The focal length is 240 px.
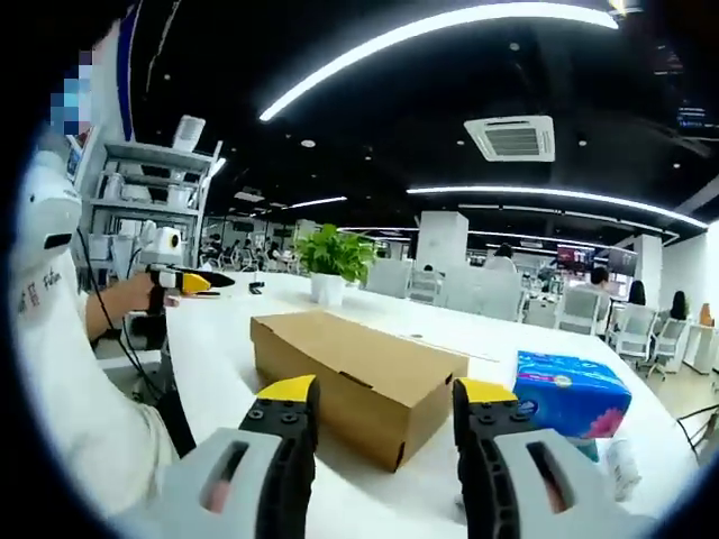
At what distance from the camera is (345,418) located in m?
0.22

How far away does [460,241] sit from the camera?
550.4cm

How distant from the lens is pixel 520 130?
5.752 ft

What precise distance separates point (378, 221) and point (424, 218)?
1.18 meters

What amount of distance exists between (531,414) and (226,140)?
432.6cm

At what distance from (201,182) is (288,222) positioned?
3358mm

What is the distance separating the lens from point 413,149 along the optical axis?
296.4cm

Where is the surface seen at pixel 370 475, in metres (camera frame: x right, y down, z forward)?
(-0.007, 0.195, 0.167)

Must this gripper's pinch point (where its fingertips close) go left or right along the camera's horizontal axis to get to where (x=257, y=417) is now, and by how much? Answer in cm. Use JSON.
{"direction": "left", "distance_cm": 5.6}

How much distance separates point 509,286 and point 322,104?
8.637ft

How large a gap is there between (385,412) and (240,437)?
0.15 meters

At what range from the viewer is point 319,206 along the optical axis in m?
5.33

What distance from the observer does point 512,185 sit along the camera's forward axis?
3.25 meters

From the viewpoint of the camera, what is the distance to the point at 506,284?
1110mm

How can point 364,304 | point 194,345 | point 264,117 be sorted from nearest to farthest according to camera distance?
1. point 194,345
2. point 364,304
3. point 264,117

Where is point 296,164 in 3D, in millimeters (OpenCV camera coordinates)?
(-1473, -1978, 3761)

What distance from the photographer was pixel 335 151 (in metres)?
3.27

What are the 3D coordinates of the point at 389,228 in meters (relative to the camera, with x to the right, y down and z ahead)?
(0.263, -1.032, 5.291)

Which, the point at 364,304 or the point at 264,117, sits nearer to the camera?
the point at 364,304

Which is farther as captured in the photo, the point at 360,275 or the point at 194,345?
the point at 360,275

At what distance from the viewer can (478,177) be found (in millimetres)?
3360

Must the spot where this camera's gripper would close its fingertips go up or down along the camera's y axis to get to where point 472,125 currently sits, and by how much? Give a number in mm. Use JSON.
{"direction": "up", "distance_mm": 1591}

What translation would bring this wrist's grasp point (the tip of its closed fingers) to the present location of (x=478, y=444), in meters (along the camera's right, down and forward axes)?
(0.021, -0.001, -0.072)

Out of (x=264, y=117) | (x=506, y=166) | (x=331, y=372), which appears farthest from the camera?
(x=506, y=166)

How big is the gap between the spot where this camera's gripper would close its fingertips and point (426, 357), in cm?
16.0

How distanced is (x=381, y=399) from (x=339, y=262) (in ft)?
2.49

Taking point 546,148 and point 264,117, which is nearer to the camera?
point 546,148
